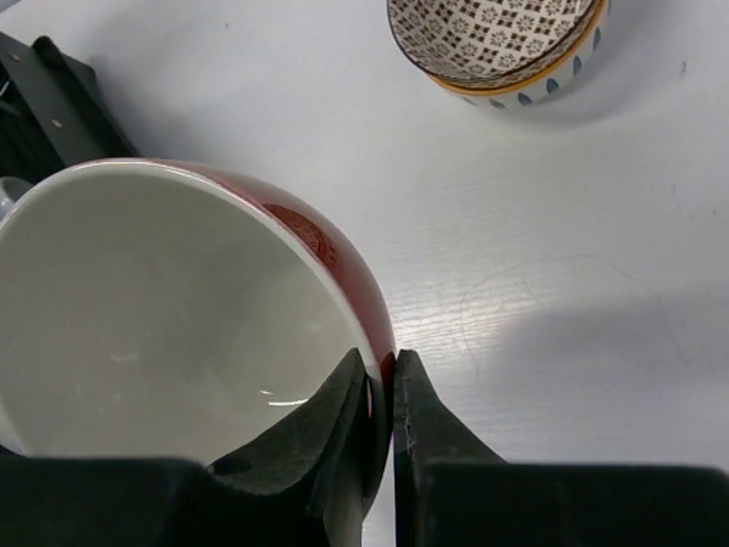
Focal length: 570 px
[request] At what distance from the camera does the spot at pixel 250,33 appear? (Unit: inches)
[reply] roughly 18.2 inches
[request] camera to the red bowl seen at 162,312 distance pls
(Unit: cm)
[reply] roughly 18.8 centimetres
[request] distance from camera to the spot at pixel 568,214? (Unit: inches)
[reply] roughly 12.3 inches
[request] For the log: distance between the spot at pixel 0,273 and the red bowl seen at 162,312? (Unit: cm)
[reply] roughly 4.8 centimetres
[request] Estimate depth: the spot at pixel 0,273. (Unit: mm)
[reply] roughly 151 millimetres
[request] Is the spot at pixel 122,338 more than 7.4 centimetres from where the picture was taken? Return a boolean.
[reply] true
